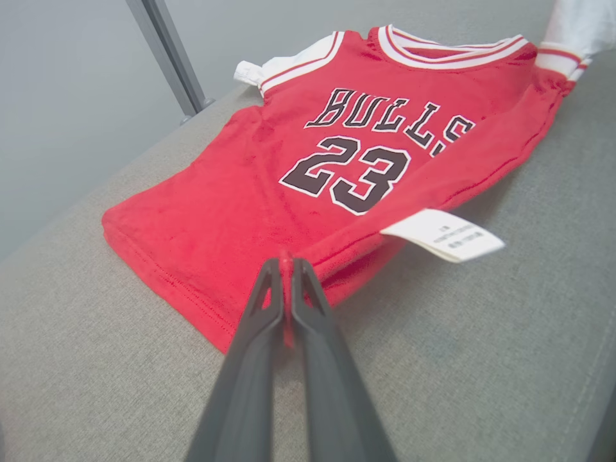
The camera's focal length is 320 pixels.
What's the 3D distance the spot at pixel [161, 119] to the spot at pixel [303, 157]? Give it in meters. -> 0.494 m
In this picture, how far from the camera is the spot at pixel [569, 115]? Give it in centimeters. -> 29.8 cm
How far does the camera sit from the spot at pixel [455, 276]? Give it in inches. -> 8.5 in
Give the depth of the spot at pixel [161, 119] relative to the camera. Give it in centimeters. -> 64.3 cm
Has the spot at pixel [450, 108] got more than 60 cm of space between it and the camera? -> No
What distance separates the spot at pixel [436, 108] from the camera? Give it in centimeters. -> 29.7 cm
